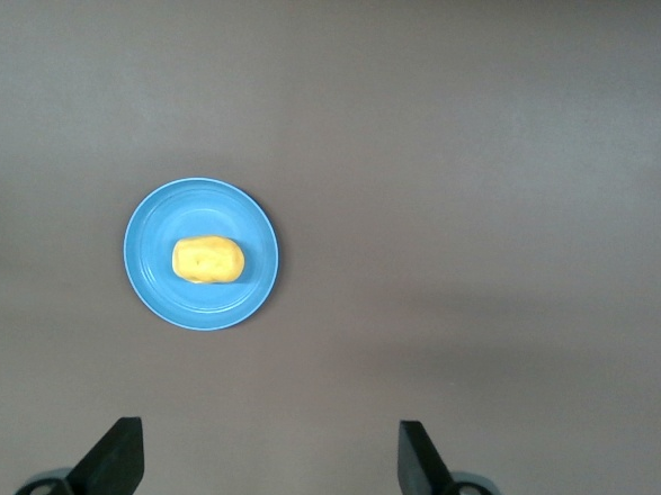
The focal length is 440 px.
Q1. Would a rightward sideways sweep of the gripper, in the camera's view, be the direction that could clip the potato?
[A] no
[B] yes
A1. A

Q2. Which word, left or right, makes 'the potato is not to the ___ of the gripper' false from the camera's view?
[A] right
[B] left
A2. B

